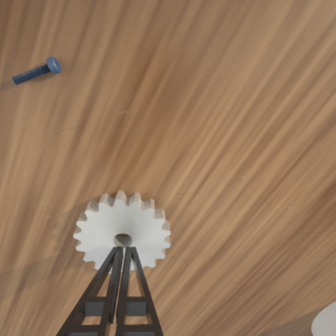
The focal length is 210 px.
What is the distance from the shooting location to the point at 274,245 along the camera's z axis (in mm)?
127

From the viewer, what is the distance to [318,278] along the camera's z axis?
0.465ft

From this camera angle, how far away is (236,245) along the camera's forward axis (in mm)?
125

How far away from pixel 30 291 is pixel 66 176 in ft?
0.28

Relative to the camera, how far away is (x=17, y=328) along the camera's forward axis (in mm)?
139

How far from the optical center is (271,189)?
0.366ft

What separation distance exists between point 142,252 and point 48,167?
0.06 meters

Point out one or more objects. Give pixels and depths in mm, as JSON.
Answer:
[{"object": "bolt", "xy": [38, 70], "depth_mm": 76}, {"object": "gear", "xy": [123, 221], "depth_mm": 101}]

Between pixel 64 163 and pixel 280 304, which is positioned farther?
pixel 280 304

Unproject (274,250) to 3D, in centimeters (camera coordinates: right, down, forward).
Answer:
(6.2, 4.8, 12.9)

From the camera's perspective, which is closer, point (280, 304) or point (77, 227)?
point (77, 227)

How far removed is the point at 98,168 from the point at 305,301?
164mm

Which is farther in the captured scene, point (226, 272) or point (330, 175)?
point (226, 272)

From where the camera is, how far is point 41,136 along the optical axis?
0.293 ft

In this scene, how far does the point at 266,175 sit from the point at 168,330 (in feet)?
0.43

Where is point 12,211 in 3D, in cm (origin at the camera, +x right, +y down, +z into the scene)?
(-8.0, 2.3, 10.3)

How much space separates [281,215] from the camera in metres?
0.12

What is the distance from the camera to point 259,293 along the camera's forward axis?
14.3cm
